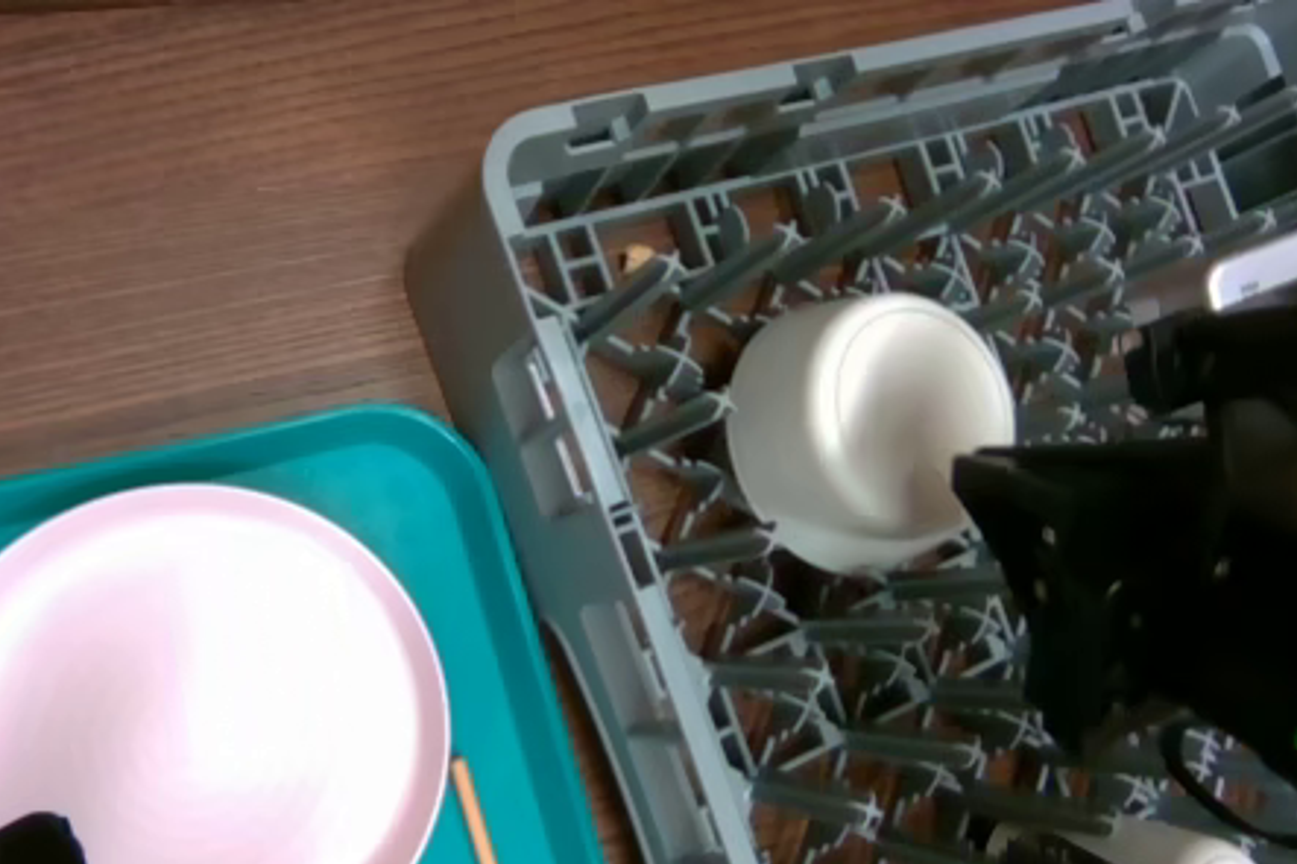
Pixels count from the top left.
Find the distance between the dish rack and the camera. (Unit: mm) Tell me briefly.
Roughly 429 mm.
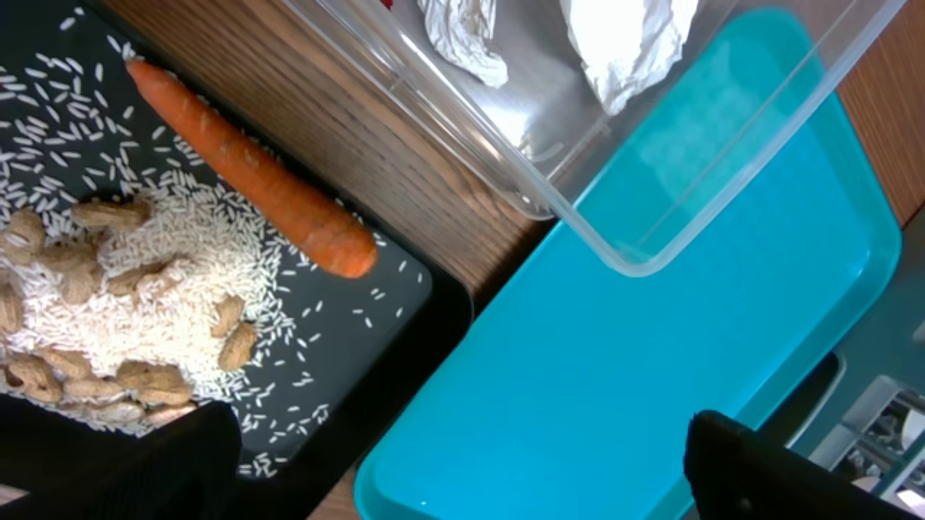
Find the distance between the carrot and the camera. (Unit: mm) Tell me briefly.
Roughly 213 mm.
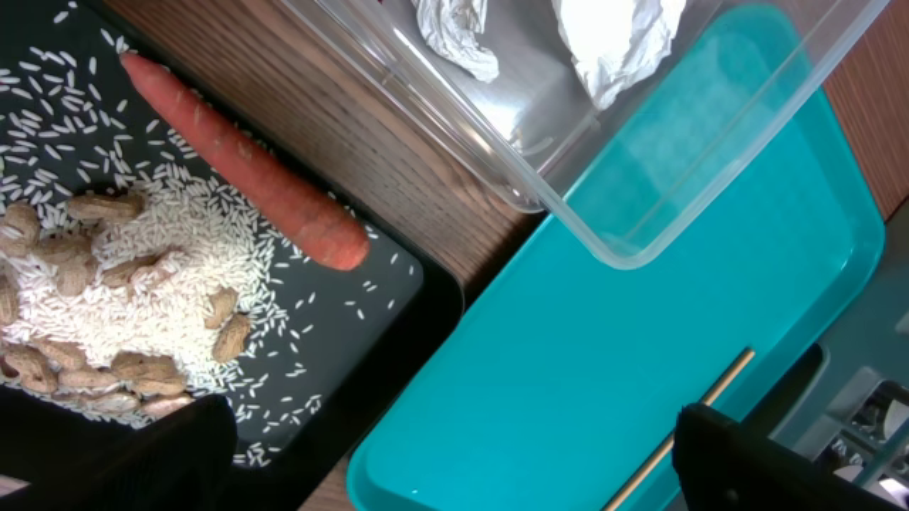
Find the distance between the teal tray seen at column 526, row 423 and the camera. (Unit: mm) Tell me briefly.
Roughly 341 mm.
